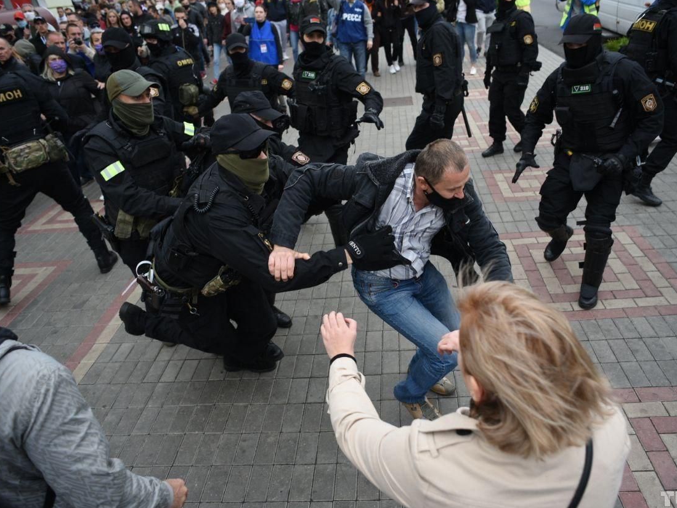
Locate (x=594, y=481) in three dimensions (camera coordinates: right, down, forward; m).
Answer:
(0.66, 0.58, 1.26)

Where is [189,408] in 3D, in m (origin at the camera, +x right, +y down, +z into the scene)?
(-1.08, 1.12, 3.68)

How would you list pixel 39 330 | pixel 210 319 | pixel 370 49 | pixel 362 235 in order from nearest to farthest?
pixel 362 235, pixel 210 319, pixel 39 330, pixel 370 49

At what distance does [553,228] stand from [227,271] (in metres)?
2.81

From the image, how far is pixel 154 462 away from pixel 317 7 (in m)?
10.8

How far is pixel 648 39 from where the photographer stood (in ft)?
16.8

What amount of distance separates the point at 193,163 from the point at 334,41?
9.78m

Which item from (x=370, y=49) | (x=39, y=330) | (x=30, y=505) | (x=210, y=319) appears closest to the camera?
(x=30, y=505)

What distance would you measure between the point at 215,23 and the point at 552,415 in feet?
45.3

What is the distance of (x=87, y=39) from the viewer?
12769 millimetres

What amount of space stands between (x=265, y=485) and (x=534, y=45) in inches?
236

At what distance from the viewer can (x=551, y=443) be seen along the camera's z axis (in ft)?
3.91

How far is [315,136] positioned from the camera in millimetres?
5203

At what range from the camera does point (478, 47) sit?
40.9 ft

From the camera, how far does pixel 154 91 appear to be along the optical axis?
16.0 ft

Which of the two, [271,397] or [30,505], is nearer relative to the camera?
[30,505]

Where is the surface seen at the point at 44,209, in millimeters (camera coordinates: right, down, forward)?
(-4457, -678, 7716)

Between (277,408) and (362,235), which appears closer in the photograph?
(362,235)

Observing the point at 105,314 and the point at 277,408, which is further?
the point at 105,314

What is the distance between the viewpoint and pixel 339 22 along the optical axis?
35.6 ft

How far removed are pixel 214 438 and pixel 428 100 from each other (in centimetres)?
494

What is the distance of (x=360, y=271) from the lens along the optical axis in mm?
2978

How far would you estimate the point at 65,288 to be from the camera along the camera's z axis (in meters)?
5.51
